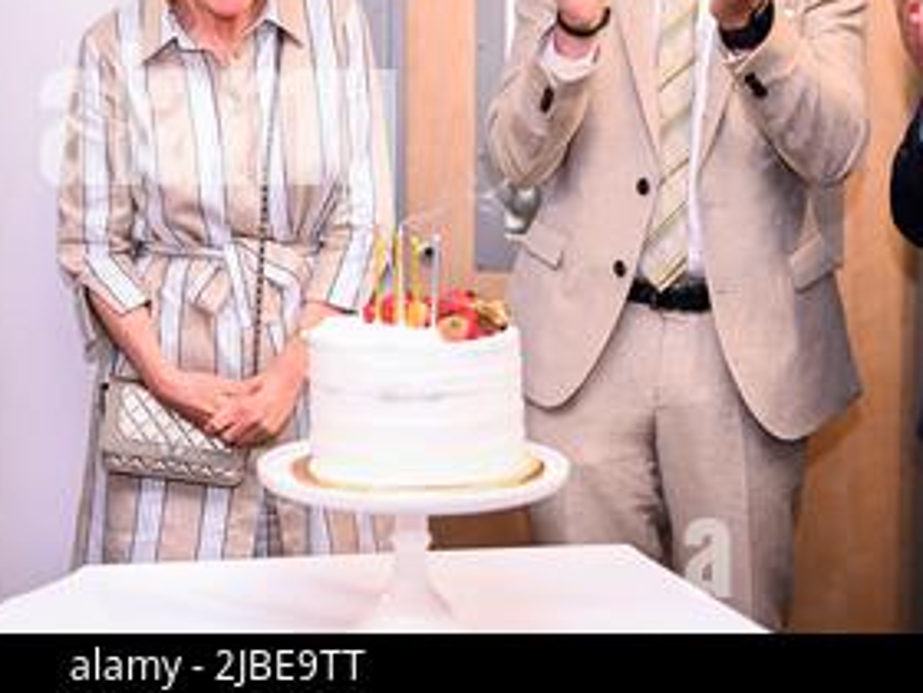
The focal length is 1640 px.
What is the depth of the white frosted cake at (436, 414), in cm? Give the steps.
Edges: (307, 402), (523, 402)
Actual size ≈ 19.1 cm
Apparent size = 523 − 307 = 216 px
Distance from the camera = focal length × actual size / apparent size = 1640 × 19.1 / 216 = 145.0 cm
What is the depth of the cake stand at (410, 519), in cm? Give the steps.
Edges: (256, 474), (566, 480)
Actual size ≈ 27.3 cm
Apparent size = √((566 − 256)² + (480 − 474)²) = 310 px
Distance from the camera = focal length × actual size / apparent size = 1640 × 27.3 / 310 = 144.4 cm
